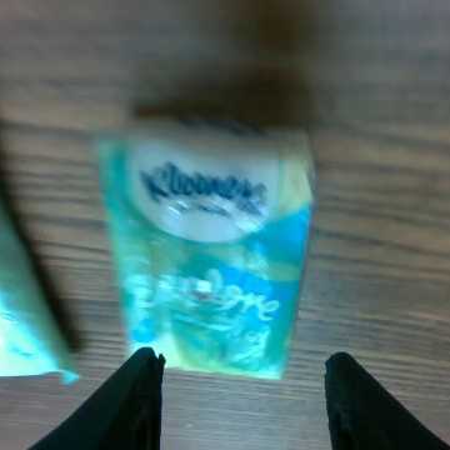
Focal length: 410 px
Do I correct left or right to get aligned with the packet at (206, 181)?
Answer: left
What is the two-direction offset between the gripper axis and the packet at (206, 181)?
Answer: 0.4 inches left and 1.6 inches up
